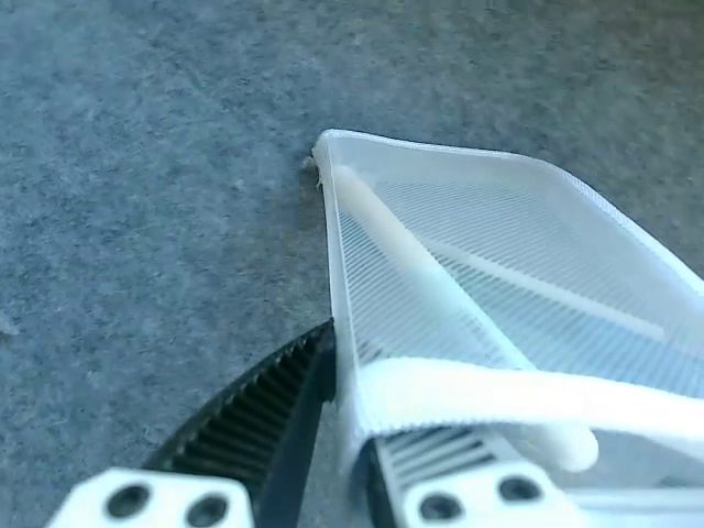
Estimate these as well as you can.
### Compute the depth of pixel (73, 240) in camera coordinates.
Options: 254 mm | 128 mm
254 mm

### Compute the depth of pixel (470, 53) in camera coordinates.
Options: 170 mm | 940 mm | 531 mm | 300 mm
300 mm

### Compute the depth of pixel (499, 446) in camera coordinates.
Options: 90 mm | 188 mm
90 mm

